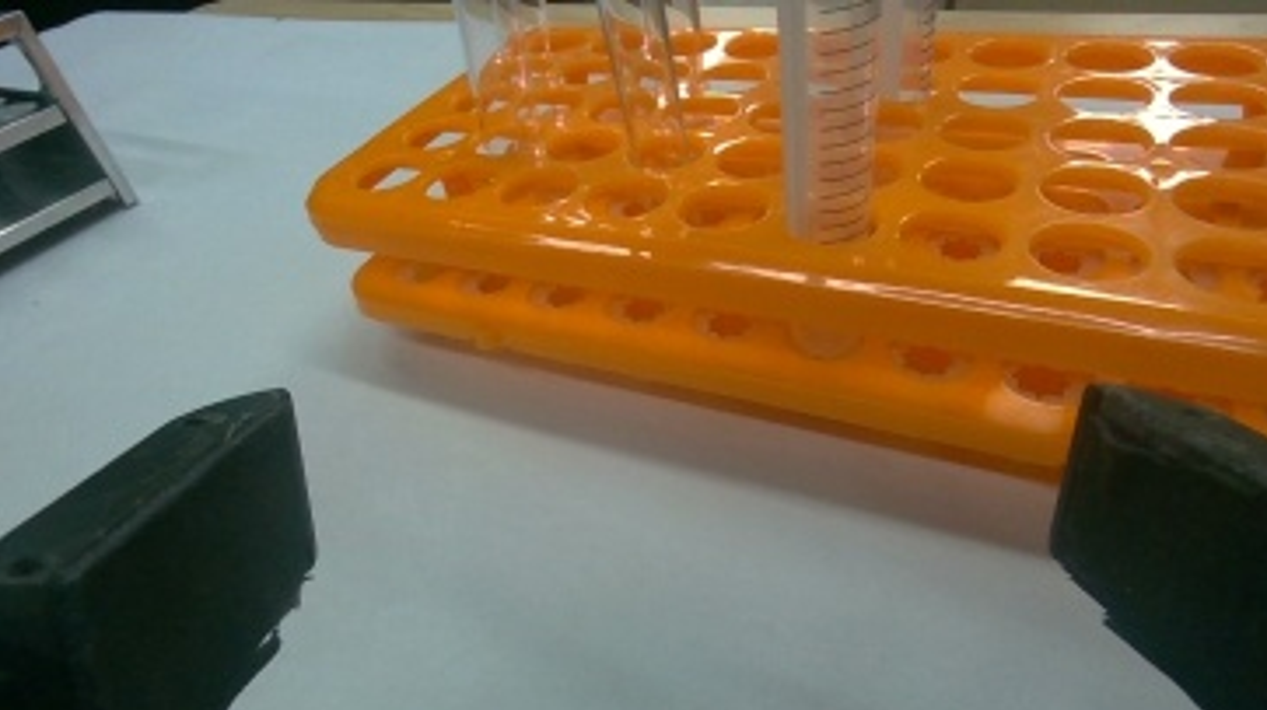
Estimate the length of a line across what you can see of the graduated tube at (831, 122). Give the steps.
Actual span ~ 1.6 cm
Endpoints: (785, 122), (876, 122)
Span in the image = 876 - 785 = 91 px
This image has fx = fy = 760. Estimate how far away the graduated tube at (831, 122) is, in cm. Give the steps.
Distance from the camera = focal length * actual span / span in the image = 760 * 1.6 / 91 = 13.4 cm
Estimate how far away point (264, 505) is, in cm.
7.9
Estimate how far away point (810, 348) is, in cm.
15.5
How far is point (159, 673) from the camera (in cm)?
6.3
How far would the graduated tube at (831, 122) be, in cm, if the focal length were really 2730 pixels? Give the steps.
Distance from the camera = focal length * actual span / span in the image = 2730 * 1.6 / 91 = 48.0 cm
